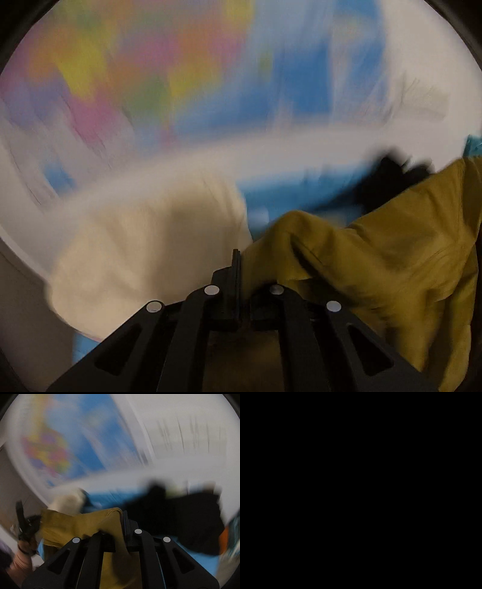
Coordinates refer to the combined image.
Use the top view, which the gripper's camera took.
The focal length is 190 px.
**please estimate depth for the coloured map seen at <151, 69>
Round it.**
6 inches

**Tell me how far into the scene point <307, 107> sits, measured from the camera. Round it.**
9 inches

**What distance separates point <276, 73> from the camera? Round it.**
7 inches

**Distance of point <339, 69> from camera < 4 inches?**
no

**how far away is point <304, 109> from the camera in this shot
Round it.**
9 inches

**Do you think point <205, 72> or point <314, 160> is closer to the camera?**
point <205, 72>

